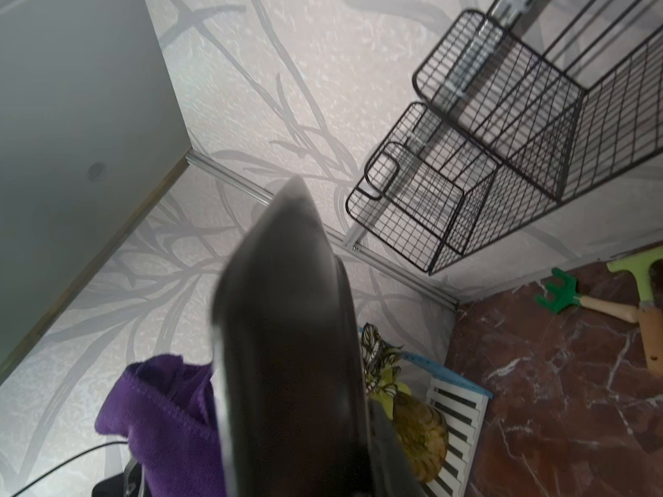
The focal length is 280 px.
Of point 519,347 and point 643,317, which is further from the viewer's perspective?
point 519,347

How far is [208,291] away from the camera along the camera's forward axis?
2.571 ft

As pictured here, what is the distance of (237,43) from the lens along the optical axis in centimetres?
51.2

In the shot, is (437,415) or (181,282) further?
(181,282)

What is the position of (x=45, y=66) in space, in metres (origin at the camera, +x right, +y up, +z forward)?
(-1.366, 0.814, 1.386)

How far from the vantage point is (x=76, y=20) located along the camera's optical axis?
140.8cm

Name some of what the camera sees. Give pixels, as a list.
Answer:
- dark underside [286, 344]

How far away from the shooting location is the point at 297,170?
0.73 meters

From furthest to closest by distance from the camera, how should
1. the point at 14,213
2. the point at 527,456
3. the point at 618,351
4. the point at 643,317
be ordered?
the point at 14,213
the point at 527,456
the point at 618,351
the point at 643,317

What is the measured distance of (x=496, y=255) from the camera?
652 mm

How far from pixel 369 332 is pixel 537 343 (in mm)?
328

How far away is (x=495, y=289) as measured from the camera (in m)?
0.71

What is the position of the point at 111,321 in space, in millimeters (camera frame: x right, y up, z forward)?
(-548, -170, 714)

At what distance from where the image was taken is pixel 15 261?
5.649ft

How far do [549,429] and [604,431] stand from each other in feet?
0.27

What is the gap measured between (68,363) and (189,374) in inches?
26.99

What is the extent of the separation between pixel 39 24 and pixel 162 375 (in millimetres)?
1899

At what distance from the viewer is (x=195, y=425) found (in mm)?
203
